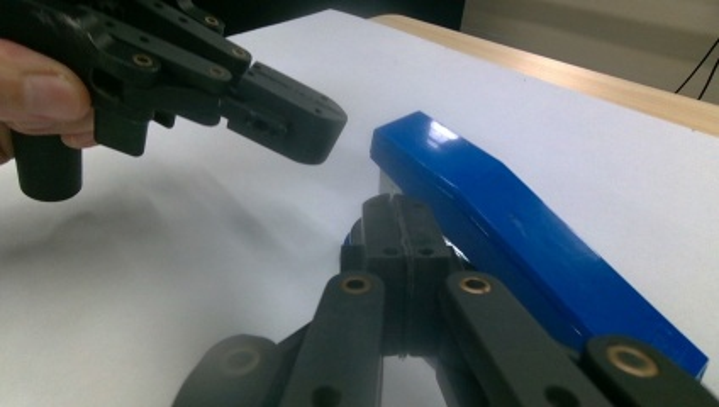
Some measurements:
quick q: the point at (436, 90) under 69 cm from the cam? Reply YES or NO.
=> YES
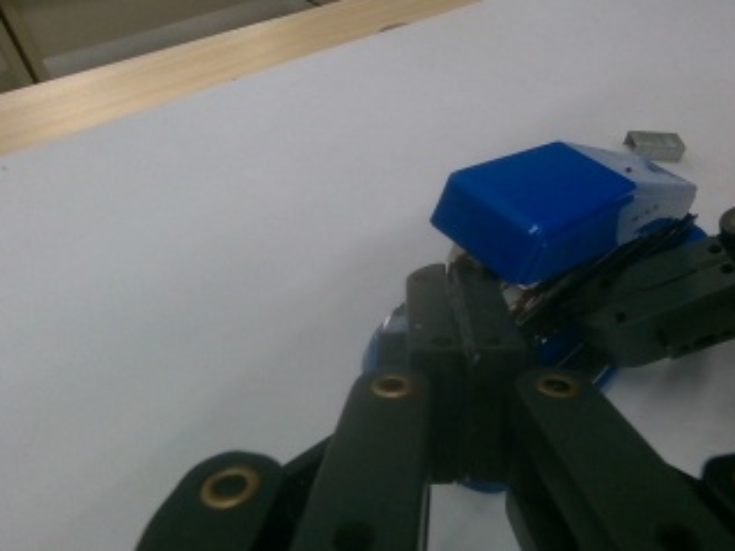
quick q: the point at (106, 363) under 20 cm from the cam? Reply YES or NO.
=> YES
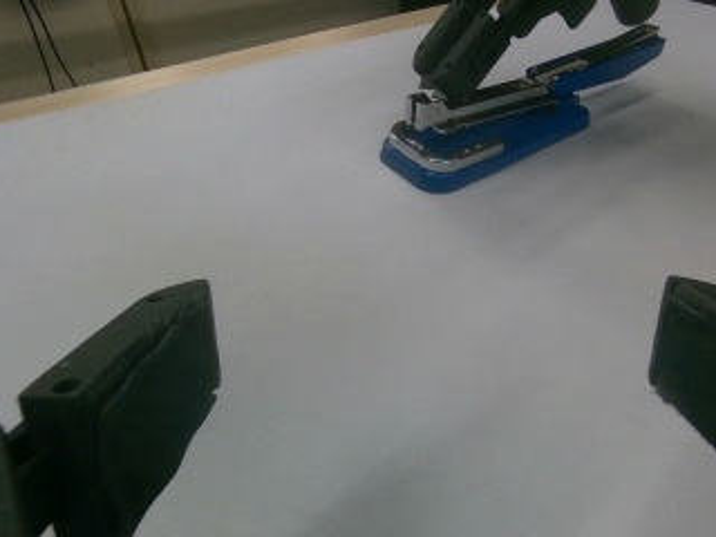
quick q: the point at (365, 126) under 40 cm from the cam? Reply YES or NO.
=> YES
